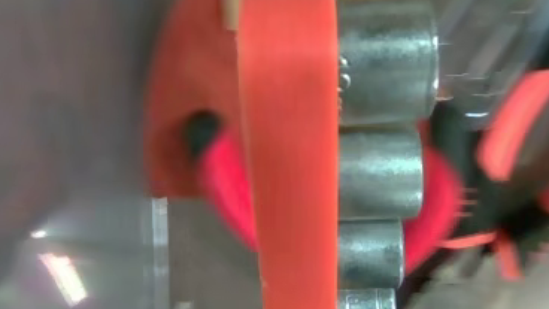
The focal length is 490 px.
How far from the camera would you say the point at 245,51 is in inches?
1.96

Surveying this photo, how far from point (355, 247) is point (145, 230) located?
12.9cm

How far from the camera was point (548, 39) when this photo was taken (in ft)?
0.404

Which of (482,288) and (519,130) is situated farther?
(482,288)

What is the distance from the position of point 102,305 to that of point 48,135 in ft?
0.235

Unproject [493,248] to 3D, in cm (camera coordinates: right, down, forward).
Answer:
(7.5, 3.2, 15.8)

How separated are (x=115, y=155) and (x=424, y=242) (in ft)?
0.365

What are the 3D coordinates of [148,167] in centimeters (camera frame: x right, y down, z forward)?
(-4.1, 0.5, 16.8)

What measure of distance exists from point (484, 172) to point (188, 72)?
9.5 cm

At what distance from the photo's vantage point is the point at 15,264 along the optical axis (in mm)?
202

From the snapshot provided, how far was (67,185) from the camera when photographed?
0.613 ft

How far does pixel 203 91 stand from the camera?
15.1cm

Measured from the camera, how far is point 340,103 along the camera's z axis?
0.065 metres

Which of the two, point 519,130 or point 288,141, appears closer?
point 288,141

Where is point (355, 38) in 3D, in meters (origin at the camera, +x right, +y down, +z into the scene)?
(0.011, -0.015, 0.062)

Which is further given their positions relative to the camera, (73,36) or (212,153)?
(73,36)

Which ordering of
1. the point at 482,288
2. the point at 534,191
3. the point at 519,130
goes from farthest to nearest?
1. the point at 482,288
2. the point at 534,191
3. the point at 519,130

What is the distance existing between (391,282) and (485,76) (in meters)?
0.078

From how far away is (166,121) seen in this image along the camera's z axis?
0.520 ft

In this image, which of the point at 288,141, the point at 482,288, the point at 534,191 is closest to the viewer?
the point at 288,141

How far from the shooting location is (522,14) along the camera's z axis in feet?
0.399

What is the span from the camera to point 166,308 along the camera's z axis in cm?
19.9

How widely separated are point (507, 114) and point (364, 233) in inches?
3.19
